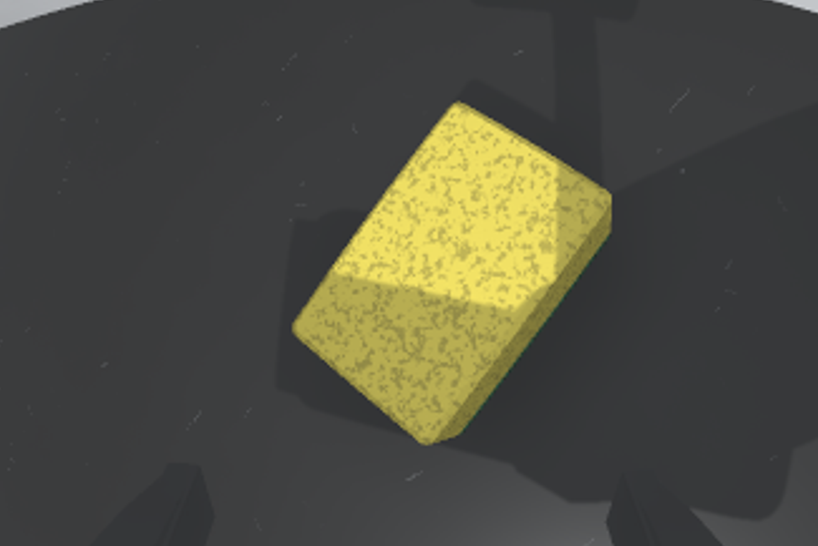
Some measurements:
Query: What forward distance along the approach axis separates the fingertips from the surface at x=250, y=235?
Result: Approximately 11.6 cm.
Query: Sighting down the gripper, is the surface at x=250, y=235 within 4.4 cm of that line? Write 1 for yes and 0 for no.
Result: 0
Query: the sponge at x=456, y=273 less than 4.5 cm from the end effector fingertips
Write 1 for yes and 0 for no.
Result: 0
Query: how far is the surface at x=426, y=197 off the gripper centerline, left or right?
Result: 0.4 cm right.
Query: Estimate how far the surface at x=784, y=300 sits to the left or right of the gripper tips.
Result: My estimate is 12.3 cm right.
